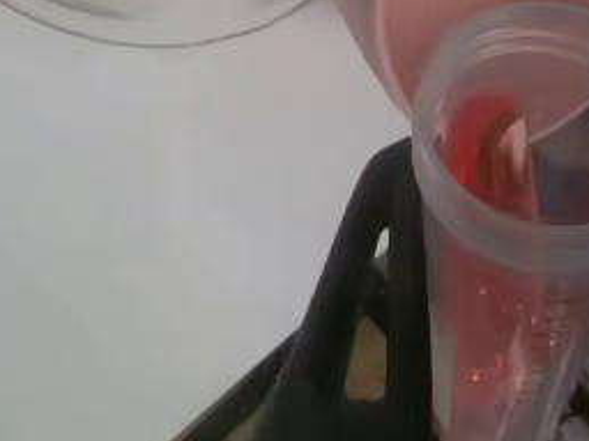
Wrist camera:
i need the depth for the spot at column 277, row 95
About 282 millimeters.

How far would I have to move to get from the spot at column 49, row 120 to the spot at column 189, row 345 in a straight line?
About 141 millimeters.

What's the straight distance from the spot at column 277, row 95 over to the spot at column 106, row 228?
About 76 millimeters.

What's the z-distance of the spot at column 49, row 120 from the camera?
About 243 millimeters.

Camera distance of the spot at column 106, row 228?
About 283 millimeters.

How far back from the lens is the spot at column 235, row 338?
About 366 millimeters.

